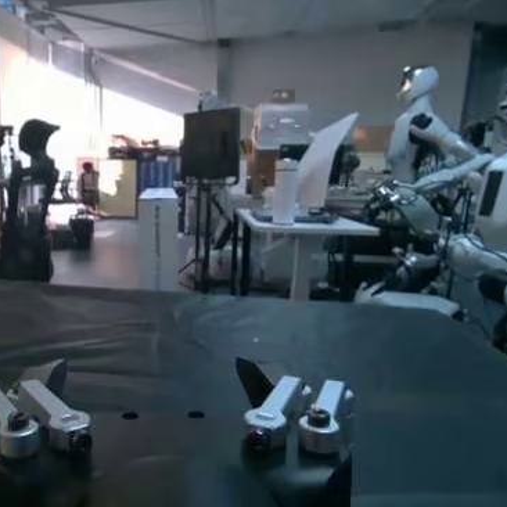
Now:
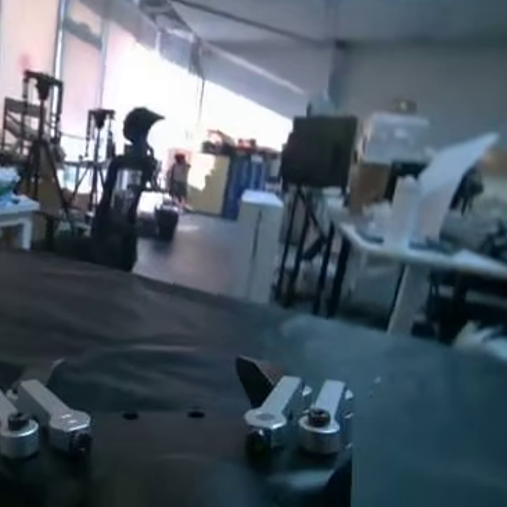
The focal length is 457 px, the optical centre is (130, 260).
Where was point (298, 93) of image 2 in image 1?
[191, 92]
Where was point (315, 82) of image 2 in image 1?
[204, 80]
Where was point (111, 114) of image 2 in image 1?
[10, 130]
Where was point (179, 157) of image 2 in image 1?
[87, 165]
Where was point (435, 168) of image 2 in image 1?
[314, 148]
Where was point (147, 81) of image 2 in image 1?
[45, 93]
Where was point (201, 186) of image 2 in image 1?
[113, 191]
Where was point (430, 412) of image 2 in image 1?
[297, 359]
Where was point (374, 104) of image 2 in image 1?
[261, 96]
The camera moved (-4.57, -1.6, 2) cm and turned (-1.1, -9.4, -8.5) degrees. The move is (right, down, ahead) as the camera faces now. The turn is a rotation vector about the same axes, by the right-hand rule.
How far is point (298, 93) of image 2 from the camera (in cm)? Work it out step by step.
Match in image 1: (191, 92)
Lens distortion: small
Without the rotation = (191, 92) rotated by (1.1, 9.4, 8.5) degrees = (297, 92)
Shift in x = 297 - 298 = -1 px, too small to triangulate
Estimated depth ~ 651.1 cm
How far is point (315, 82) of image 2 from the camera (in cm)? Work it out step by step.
Match in image 1: (204, 80)
Lens distortion: small
Without the rotation = (204, 80) rotated by (1.1, 9.4, 8.5) degrees = (313, 81)
Shift in x = 313 - 315 = -2 px, too small to triangulate
Estimated depth ~ 645.4 cm
